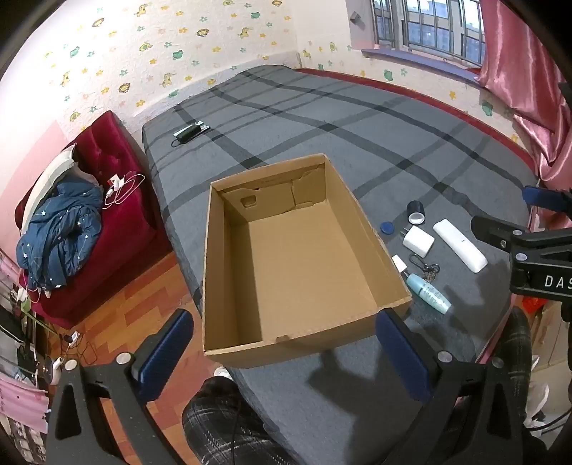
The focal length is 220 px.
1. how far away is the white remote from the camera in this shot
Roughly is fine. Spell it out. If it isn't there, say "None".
Thirty-one centimetres
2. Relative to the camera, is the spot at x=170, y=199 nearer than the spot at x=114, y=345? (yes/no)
Yes
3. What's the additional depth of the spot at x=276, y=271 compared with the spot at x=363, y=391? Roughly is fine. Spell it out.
Fourteen centimetres
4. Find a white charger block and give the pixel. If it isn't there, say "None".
x=418, y=240
